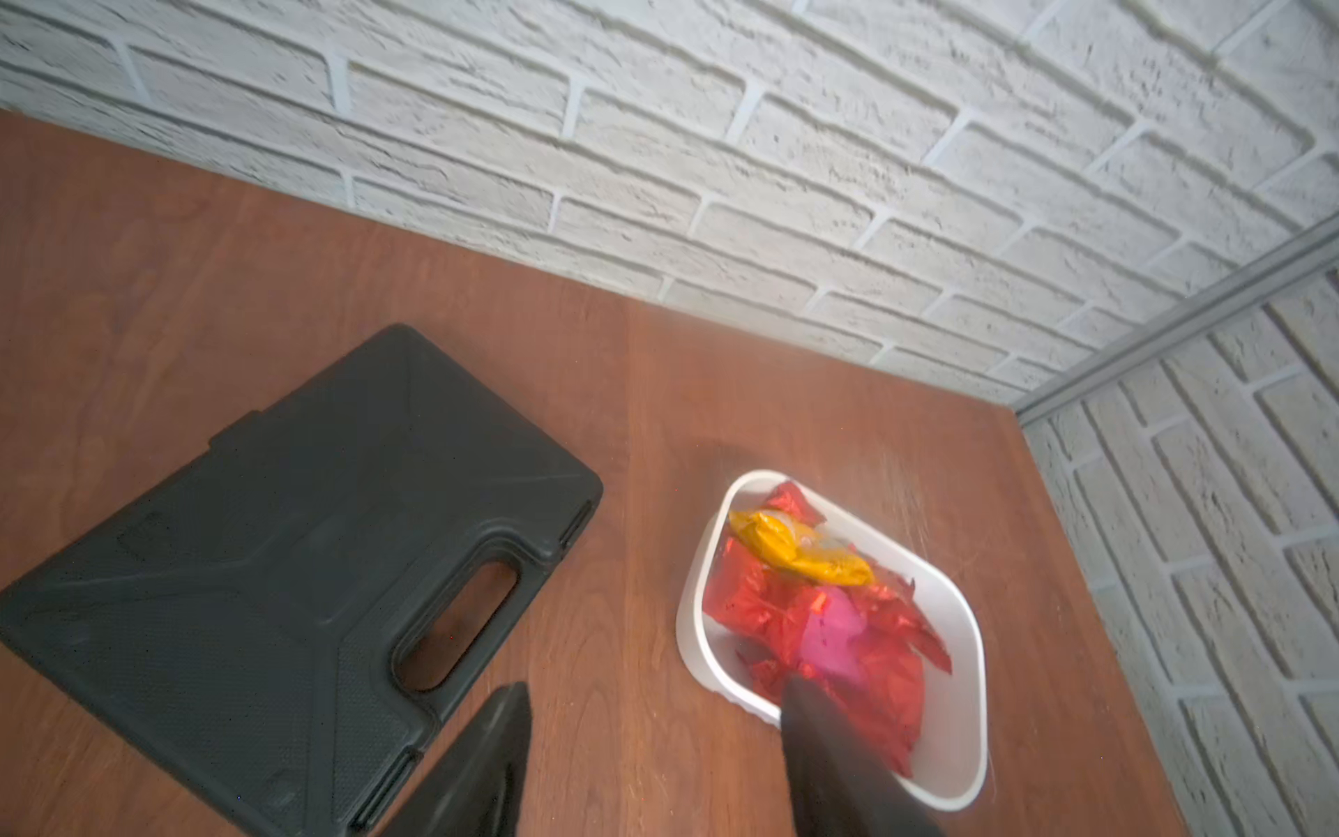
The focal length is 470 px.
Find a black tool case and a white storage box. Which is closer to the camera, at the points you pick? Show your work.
Black tool case: at (225, 620), depth ≈ 22.5 cm
White storage box: at (950, 751), depth ≈ 35.3 cm
Comparison: 22.5 < 35.3
Closer: black tool case
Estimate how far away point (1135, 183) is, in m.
0.441
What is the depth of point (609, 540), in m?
0.381
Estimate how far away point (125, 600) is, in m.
0.216
